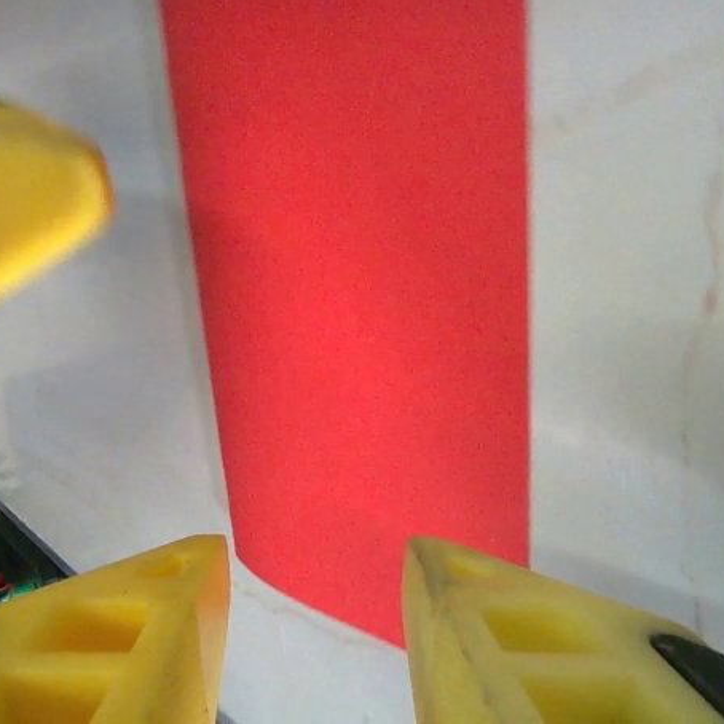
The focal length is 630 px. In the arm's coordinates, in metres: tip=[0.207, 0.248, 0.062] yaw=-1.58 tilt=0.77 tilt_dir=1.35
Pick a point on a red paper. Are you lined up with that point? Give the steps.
Red paper: pixel (348, 93)
Where the gripper would land if it went straight down: (487, 449)
Gap right in the picture ≈ -0.038 m
Gap up in the picture ≈ 0.070 m
Picture right, in the arm's axes = (cos(yaw), sin(yaw)) = (cos(-1.58), sin(-1.58)) = (-0.009, -1.000)
Picture up, in the arm's axes = (-sin(yaw), cos(yaw)) = (1.000, -0.009)
Move = gap right * picture right + gap up * picture up = -0.038 * (-0.009, -1.000) + 0.070 * (1.000, -0.009) = (0.070, 0.037) m
New position = tip + move = (0.207, 0.248) + (0.070, 0.037) = (0.277, 0.285) m
Length of the move = sqrt(0.070^2 + 0.037^2) = 0.079 m
Lined up (within 0.02 m)? 0.079 >= 0.02, so no
